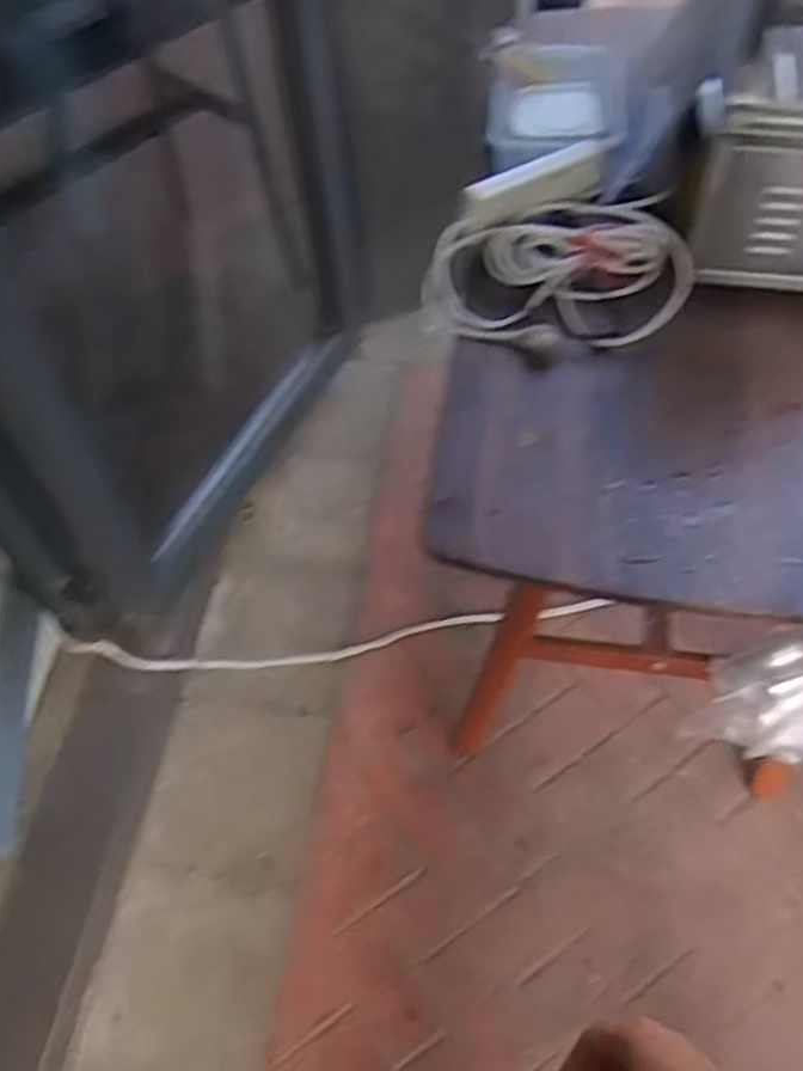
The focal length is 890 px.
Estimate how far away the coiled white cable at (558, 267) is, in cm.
110.6
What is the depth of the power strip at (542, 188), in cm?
112.5
